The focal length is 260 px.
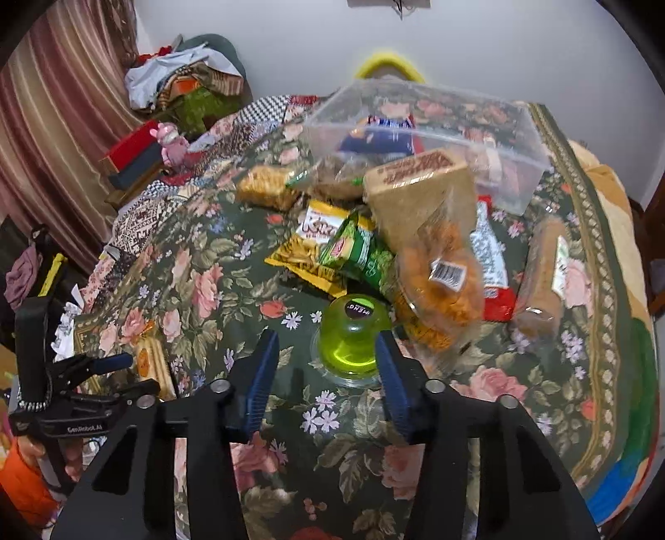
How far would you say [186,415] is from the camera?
60 millimetres

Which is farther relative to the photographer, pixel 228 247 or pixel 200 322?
pixel 228 247

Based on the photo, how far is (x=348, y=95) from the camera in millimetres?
286

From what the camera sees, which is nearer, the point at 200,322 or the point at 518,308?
the point at 518,308

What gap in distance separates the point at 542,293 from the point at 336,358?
0.143 m

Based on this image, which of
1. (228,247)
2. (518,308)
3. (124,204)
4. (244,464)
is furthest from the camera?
(124,204)

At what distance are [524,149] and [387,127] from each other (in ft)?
0.605

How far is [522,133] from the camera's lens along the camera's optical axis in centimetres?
21.5

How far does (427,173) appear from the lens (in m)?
0.145

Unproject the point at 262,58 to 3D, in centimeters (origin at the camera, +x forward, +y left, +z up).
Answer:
(110.6, 37.6, 131.3)

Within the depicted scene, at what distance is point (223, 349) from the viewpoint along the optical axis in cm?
17.4

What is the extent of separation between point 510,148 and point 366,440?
397 millimetres

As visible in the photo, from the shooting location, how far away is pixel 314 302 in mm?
193

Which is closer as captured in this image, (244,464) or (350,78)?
(244,464)

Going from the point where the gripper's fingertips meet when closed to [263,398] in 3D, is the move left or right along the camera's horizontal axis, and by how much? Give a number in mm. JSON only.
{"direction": "left", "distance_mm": 22}

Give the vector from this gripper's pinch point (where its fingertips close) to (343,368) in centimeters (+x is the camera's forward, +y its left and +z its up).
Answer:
(1.2, -0.9, -1.7)

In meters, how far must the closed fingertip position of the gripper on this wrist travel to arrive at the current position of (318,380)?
0.034

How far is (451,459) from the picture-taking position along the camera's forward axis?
4.2 cm

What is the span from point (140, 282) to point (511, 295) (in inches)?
18.39

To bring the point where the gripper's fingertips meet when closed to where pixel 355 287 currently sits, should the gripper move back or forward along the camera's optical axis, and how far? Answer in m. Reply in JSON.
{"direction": "forward", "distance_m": 0.059}

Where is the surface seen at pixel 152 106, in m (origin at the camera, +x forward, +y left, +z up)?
(0.972, 0.983, 0.964)

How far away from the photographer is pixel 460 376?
0.137 metres

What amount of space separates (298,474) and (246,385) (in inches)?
3.11

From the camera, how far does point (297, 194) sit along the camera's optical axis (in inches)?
11.07

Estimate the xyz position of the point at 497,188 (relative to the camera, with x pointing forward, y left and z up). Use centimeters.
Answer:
(19.9, -16.8, 8.5)

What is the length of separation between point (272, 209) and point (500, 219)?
25.1cm

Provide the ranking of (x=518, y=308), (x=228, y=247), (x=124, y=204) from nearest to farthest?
1. (x=518, y=308)
2. (x=228, y=247)
3. (x=124, y=204)
